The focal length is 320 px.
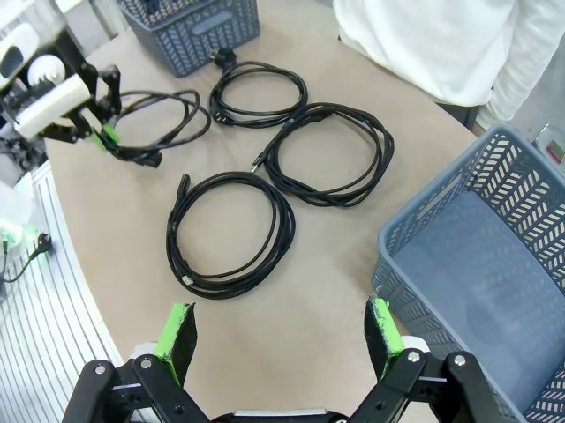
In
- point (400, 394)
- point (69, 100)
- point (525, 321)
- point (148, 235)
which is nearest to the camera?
point (400, 394)

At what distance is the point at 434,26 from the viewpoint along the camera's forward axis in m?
0.38

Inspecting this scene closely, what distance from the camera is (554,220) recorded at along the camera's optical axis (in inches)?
10.94

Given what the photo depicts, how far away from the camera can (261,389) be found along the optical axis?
0.32m

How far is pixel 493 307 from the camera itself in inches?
12.58

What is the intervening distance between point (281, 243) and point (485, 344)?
28.1cm

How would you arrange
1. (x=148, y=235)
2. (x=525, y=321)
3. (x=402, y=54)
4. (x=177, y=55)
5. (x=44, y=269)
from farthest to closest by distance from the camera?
(x=44, y=269), (x=177, y=55), (x=402, y=54), (x=148, y=235), (x=525, y=321)

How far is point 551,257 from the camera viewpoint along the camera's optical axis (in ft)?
1.00

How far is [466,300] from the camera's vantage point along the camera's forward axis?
1.081 feet

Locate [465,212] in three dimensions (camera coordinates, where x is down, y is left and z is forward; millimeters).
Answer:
(-8, -242, 374)

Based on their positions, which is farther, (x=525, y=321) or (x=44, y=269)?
(x=44, y=269)

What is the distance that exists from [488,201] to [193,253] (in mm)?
400

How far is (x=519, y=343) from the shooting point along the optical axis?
0.29 m

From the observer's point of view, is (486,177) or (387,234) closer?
(387,234)

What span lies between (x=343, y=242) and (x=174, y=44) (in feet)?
1.44

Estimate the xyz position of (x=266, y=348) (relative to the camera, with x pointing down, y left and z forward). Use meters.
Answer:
(0.148, 0.018, 0.342)

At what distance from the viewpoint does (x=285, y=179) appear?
0.42m

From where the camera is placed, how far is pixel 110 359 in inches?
19.24

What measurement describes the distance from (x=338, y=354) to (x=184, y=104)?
1.528 feet

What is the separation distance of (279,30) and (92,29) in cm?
165.5

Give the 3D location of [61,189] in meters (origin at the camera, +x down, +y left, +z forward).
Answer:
(-0.052, 0.402, 0.482)

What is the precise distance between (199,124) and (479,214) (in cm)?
44.3

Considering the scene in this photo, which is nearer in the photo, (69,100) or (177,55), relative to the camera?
(69,100)
